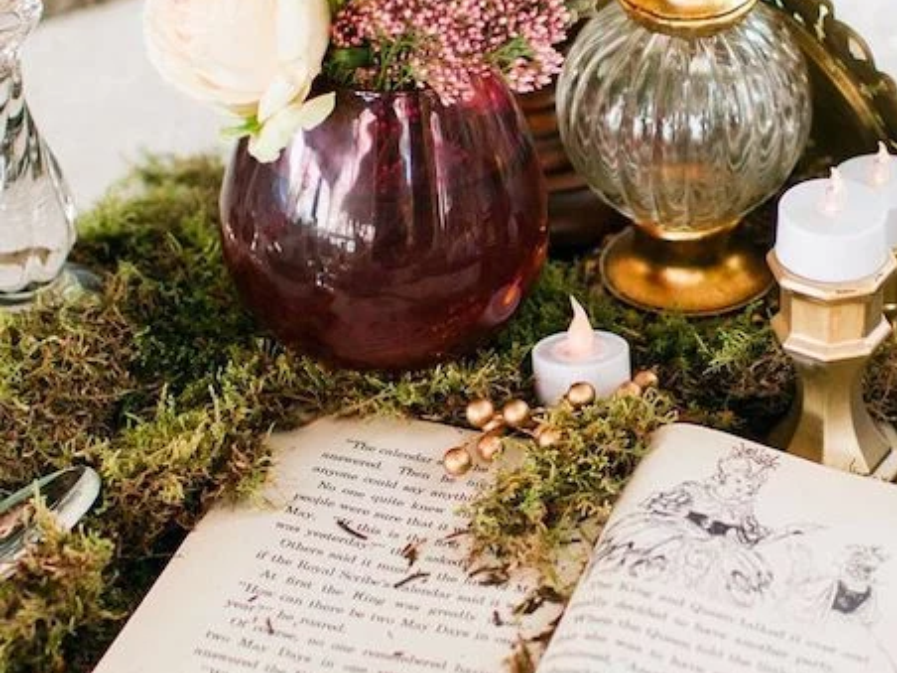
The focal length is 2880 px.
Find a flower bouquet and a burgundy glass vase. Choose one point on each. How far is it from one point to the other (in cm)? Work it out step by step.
Flower bouquet: at (358, 42), depth ≈ 84.2 cm
Burgundy glass vase: at (389, 229), depth ≈ 87.1 cm
Offset across the image ≈ 5.4 cm
Depth offset = 87.1 - 84.2 = 2.9 cm
Total distance = sqrt(offset across the image^2 + depth offset^2) = sqrt(5.4^2 + 2.9^2) = 6.1 cm
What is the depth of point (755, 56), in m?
0.906
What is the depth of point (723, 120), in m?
0.903
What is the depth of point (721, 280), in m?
0.950
